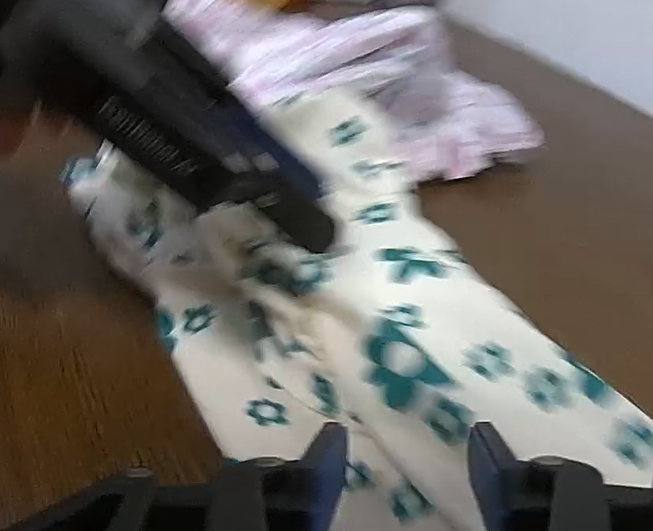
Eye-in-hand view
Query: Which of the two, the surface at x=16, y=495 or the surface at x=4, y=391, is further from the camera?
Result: surface at x=4, y=391
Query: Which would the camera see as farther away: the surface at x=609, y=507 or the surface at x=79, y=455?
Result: surface at x=79, y=455
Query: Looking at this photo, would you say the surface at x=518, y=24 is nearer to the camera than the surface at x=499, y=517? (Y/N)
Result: N
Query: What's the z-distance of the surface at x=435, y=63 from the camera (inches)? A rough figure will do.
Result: 16
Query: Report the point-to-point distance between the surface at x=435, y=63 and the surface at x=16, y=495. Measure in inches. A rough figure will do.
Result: 14
